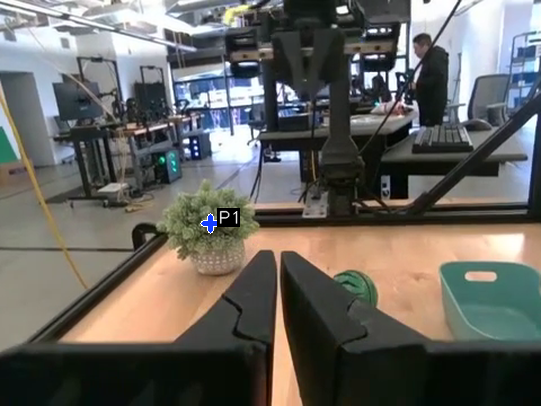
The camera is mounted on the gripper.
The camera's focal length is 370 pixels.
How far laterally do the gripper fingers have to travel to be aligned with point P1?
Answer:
left: 64 mm
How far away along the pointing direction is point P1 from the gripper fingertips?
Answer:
~397 mm
